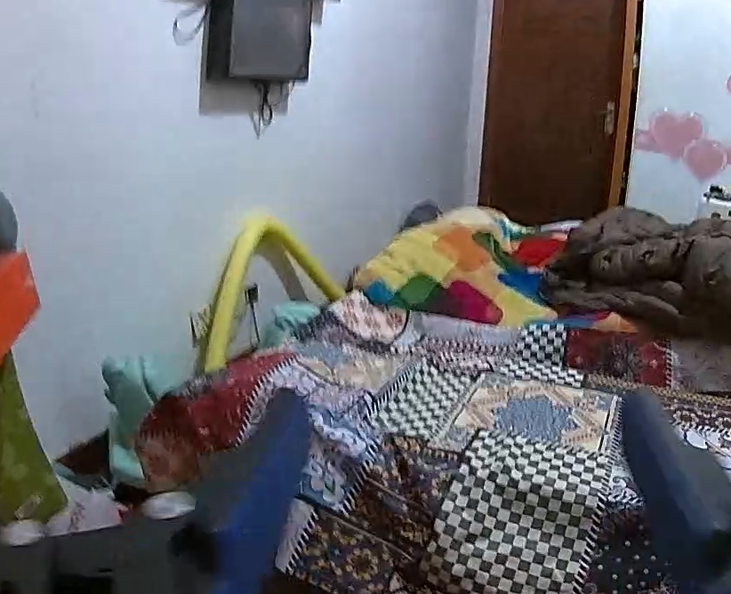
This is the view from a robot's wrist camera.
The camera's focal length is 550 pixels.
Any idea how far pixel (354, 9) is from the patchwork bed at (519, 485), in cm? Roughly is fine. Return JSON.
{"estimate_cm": 193}
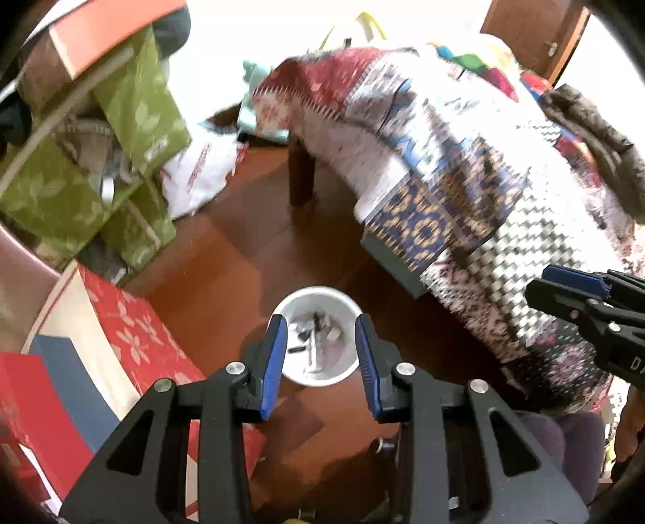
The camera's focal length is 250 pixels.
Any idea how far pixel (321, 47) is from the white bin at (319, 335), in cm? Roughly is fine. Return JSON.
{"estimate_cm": 121}
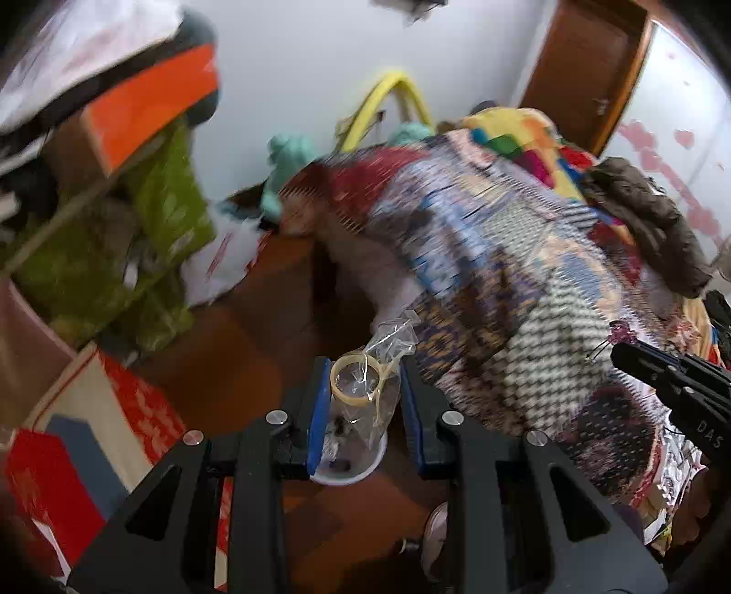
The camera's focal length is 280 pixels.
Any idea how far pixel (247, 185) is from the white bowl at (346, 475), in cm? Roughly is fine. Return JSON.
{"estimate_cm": 107}
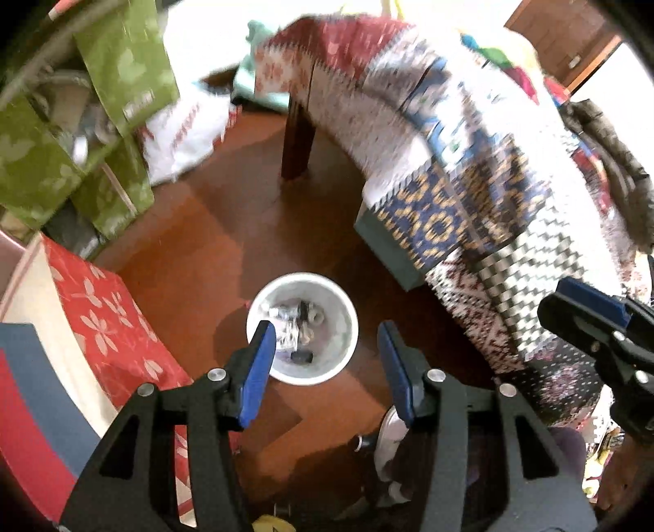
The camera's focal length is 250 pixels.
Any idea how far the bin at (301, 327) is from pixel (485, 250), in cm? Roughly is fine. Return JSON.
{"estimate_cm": 41}
